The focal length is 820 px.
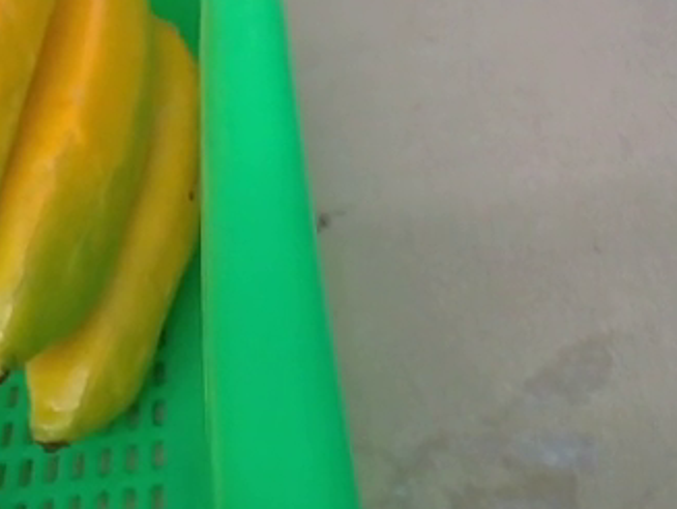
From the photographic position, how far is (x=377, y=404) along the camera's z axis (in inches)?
8.16

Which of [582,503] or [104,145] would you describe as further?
[582,503]

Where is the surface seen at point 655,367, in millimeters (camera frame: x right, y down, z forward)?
(78, 28, 205)

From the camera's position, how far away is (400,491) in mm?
191

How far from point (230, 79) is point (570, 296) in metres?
0.12

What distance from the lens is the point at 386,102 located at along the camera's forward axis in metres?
0.29

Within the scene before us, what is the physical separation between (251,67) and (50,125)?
0.04m

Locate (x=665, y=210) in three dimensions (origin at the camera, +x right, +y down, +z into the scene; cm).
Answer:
(9.5, -1.3, 23.9)

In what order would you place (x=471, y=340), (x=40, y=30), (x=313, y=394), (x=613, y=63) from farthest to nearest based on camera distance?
(x=613, y=63) > (x=471, y=340) > (x=40, y=30) > (x=313, y=394)

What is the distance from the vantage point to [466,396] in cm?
20.6

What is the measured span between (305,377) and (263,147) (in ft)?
0.14

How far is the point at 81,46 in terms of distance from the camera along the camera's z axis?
16.9cm

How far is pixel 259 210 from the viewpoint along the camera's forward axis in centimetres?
12.2

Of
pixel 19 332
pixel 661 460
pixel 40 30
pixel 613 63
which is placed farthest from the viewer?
pixel 613 63

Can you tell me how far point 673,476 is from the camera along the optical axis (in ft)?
0.61

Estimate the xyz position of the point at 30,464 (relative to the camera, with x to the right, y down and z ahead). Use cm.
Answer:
(-7.5, 5.1, 19.6)

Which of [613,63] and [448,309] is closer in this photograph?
[448,309]

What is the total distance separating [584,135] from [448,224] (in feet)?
0.19

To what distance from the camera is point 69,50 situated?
168 mm

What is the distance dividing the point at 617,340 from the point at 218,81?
12.7 centimetres

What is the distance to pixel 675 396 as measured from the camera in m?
0.20

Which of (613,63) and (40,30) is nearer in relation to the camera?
(40,30)

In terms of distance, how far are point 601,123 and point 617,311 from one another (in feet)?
0.25
